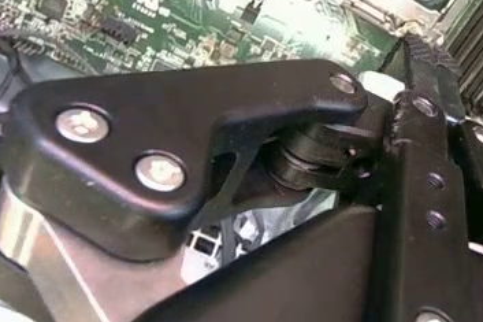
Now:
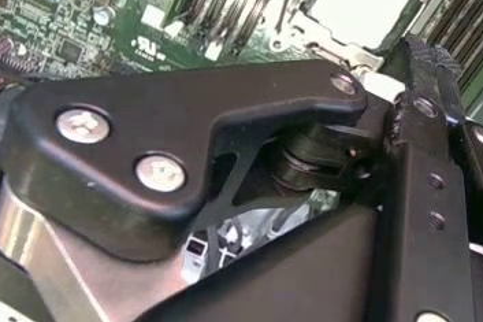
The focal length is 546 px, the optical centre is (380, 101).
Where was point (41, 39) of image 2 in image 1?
out of view
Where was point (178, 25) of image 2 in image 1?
out of view
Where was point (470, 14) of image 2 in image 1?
out of view
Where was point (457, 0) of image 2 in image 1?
out of view
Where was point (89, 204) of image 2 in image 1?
on the gripper
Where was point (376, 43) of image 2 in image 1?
out of view
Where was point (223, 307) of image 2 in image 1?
on the gripper
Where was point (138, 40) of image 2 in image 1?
out of view
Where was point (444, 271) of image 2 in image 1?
on the gripper
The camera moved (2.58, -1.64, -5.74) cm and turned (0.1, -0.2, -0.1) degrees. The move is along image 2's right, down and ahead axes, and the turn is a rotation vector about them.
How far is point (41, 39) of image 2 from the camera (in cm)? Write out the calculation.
Same point in image 1: out of view, so can't triangulate
Depth ≈ 31.1 cm
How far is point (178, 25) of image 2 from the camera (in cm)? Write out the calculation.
Same point in image 1: out of view, so can't triangulate
Depth ≈ 28.8 cm
